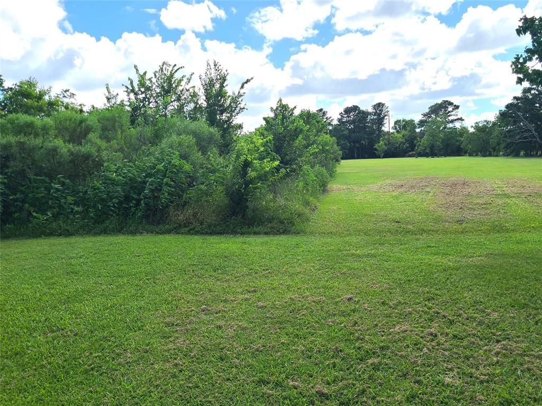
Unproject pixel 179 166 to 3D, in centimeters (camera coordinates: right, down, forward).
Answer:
(-230, -91, 804)

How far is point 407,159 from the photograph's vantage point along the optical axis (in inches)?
1742

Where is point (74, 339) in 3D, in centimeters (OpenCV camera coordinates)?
(-186, 129, 305)

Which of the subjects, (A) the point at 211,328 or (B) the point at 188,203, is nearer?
(A) the point at 211,328

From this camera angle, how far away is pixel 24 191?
737 centimetres

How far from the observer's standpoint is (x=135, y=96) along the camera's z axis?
1642 centimetres

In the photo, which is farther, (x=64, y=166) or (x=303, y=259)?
(x=64, y=166)

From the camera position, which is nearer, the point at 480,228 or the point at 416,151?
the point at 480,228

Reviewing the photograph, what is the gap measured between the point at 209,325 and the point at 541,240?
5.97 meters

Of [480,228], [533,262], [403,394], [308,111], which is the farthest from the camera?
[308,111]

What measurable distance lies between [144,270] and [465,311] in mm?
4123

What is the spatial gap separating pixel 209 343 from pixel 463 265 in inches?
144

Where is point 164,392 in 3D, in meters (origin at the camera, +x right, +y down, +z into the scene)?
(-0.79, 1.41, 2.40)

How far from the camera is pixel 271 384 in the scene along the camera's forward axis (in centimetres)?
245

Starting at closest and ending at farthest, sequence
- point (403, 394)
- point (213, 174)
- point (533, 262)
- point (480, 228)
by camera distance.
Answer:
point (403, 394) < point (533, 262) < point (480, 228) < point (213, 174)

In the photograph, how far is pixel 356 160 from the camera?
4953 cm

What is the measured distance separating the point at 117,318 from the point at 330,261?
298 centimetres

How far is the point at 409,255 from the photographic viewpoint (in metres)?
5.11

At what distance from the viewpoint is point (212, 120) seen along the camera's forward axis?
15070mm

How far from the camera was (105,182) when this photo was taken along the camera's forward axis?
776 centimetres

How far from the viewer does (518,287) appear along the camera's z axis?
378 centimetres

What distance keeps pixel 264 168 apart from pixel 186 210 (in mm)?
2108

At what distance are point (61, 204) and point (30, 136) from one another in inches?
75.5
